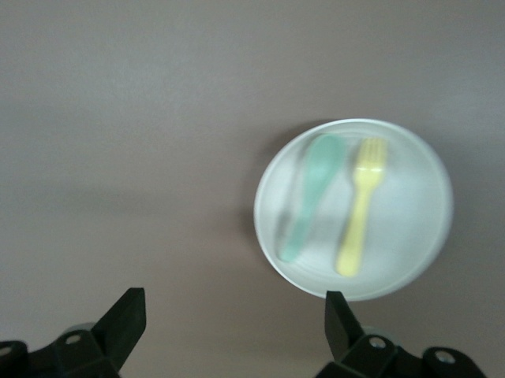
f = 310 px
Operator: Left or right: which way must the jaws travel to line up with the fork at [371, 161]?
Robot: right
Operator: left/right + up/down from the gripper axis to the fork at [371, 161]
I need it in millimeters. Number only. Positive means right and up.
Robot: 131, 80
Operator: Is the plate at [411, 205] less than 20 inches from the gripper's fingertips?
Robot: Yes.
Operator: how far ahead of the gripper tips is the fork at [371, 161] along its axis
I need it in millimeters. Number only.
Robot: 161
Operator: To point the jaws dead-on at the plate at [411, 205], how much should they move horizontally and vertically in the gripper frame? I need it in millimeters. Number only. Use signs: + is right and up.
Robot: 181, 33
